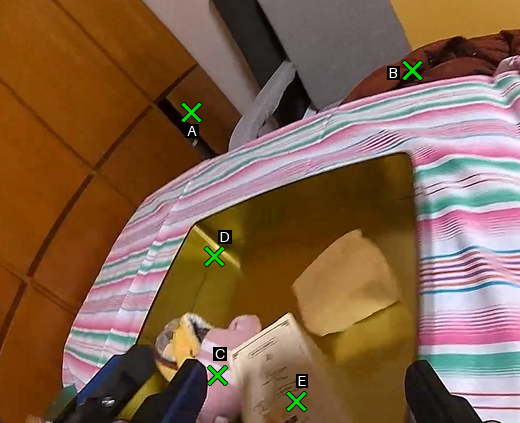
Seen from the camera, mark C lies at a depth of 20 cm.
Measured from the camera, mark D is 39 cm away.
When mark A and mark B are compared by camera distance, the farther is mark A.
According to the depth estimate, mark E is 14 cm from the camera.
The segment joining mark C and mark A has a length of 119 cm.
